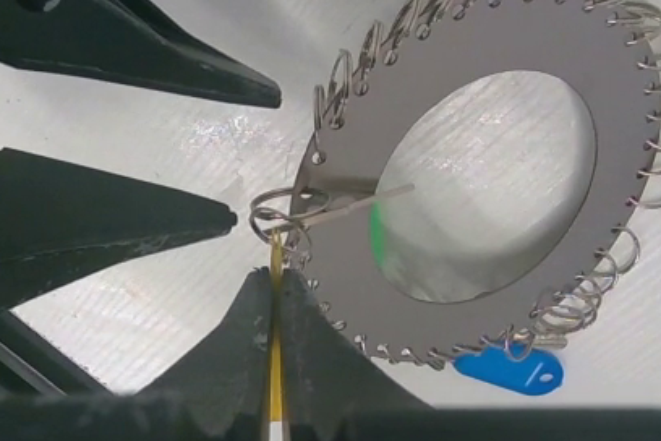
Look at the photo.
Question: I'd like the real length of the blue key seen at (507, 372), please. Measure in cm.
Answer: My estimate is 4.8cm.

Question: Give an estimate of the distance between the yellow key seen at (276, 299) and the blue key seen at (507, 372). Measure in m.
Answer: 0.187m or so.

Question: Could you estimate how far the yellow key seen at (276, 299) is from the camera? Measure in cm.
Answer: The depth is 12.4cm.

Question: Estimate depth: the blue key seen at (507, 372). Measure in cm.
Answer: Around 27.3cm.

